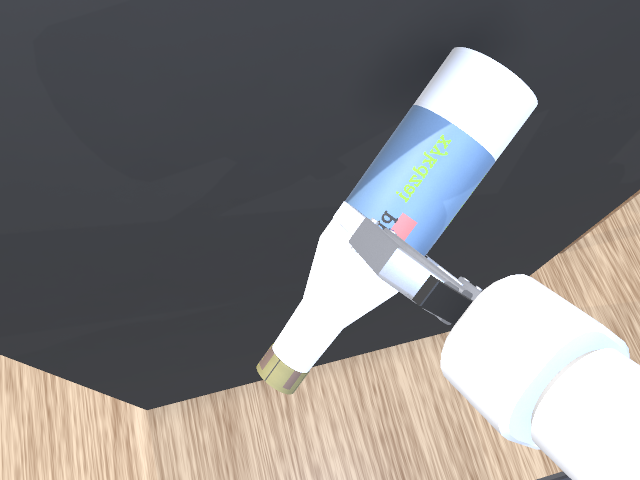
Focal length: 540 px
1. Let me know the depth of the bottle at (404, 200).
about 0.306 metres
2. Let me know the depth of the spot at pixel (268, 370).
about 0.341 metres
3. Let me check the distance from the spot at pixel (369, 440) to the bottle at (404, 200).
about 1.104 metres
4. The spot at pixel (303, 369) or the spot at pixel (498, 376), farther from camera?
the spot at pixel (303, 369)
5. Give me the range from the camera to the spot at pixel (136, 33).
about 0.257 metres
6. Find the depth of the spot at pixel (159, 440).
about 1.265 metres
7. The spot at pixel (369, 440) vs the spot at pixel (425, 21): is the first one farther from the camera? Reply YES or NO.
YES
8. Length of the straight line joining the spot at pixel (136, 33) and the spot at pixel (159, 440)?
about 1.190 metres
